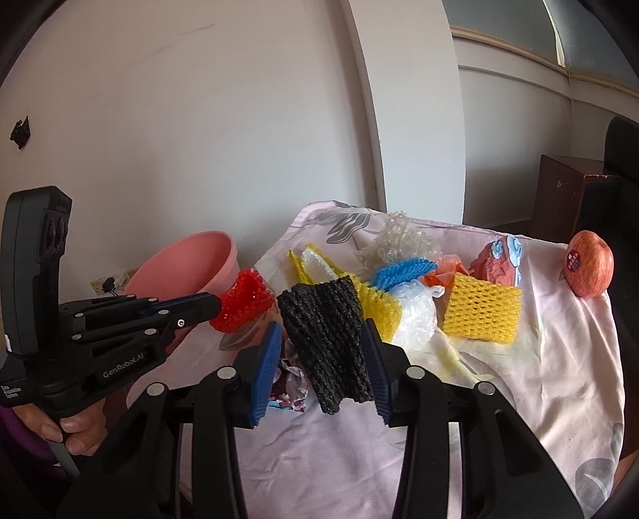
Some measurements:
Q: Is a red wrapper in the frame?
A: Yes
Q: What is the depth value of pixel (455, 100)?
A: Around 49 centimeters
Q: Point to a pink tablecloth, then give the depth in centimetres.
A: (360, 459), 13 centimeters
Q: Find the depth of pixel (526, 226).
A: Around 98 centimeters
